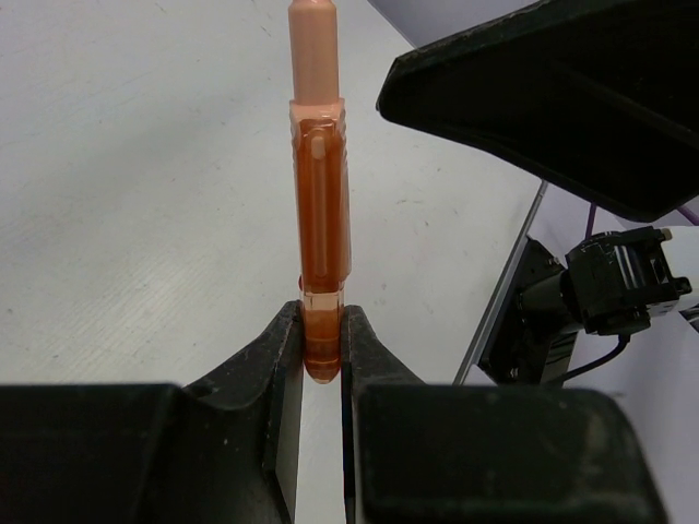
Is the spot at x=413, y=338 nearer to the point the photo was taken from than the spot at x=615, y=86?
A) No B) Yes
A
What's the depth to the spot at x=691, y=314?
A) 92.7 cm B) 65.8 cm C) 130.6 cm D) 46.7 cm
B
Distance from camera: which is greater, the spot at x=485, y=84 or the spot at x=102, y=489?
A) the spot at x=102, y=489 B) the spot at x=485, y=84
B
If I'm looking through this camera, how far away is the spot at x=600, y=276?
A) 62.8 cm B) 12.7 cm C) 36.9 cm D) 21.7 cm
C
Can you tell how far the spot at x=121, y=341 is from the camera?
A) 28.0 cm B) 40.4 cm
A
